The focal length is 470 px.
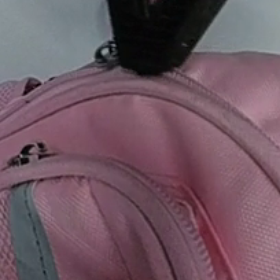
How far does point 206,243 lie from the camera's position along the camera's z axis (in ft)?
0.34

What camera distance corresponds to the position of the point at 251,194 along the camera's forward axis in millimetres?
105

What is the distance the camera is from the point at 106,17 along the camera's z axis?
13.26 inches

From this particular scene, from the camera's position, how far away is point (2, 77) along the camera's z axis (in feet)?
1.21

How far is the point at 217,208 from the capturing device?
0.350 ft

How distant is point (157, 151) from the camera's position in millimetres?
127

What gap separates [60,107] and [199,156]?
0.06 metres

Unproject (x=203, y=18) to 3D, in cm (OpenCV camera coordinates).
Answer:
(1.8, -3.5, 13.0)

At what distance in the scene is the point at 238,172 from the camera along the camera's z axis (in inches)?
4.28

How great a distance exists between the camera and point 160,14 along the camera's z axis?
5.16 inches

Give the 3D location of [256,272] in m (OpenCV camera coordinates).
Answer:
(0.025, 0.029, 0.097)

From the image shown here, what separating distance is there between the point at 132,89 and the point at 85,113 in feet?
0.06

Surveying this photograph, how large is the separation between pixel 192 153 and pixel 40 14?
29.1cm

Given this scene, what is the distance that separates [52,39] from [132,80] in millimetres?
233

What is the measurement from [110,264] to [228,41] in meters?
0.20

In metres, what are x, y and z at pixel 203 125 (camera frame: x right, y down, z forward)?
(0.016, -0.004, 0.120)

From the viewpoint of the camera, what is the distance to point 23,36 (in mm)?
373
